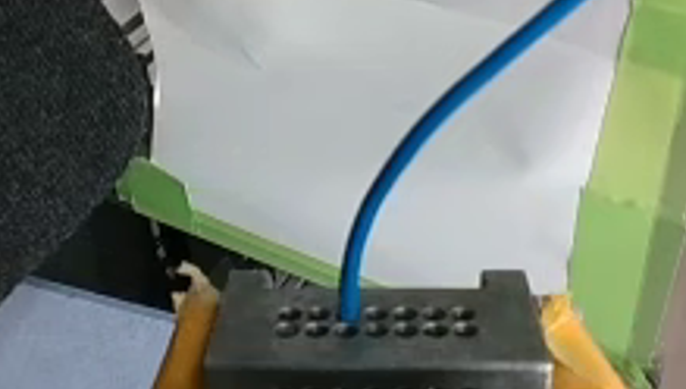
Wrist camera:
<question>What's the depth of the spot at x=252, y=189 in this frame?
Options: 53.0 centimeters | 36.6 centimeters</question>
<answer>53.0 centimeters</answer>
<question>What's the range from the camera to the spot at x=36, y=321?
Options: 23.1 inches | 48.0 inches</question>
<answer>23.1 inches</answer>
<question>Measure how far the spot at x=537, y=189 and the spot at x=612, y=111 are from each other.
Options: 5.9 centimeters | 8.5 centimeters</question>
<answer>5.9 centimeters</answer>
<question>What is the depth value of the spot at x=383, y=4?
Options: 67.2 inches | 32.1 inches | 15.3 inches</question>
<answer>15.3 inches</answer>
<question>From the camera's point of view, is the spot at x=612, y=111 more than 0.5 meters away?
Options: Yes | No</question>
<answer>No</answer>
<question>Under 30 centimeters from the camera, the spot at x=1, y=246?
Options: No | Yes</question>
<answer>No</answer>
